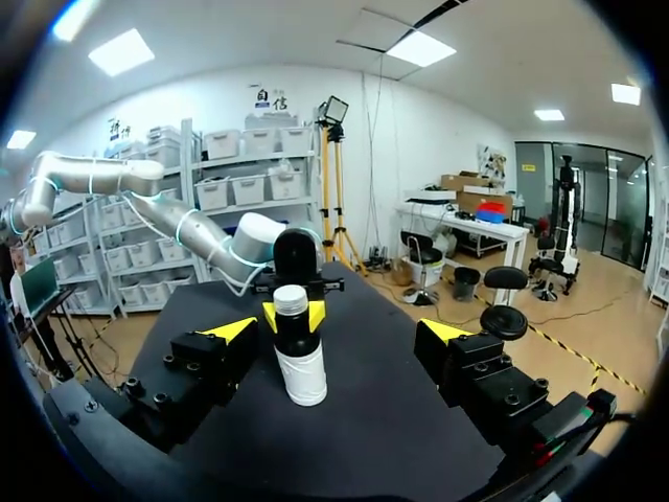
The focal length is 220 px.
[request] Identify the one closer to the camera: the surface at x=393, y=100 or the bottle at x=298, y=357. Reply in plain English.
[reply] Closer: the bottle at x=298, y=357
[request] Please tell me the depth of the surface at x=436, y=106 as seen from the camera. Reply in plain English.
[reply] It's about 2.72 metres away.
[request] Length of the straight line joining the surface at x=315, y=382 and the bottle at x=298, y=357? Reply in plain English.
[reply] The distance is about 0.06 metres.
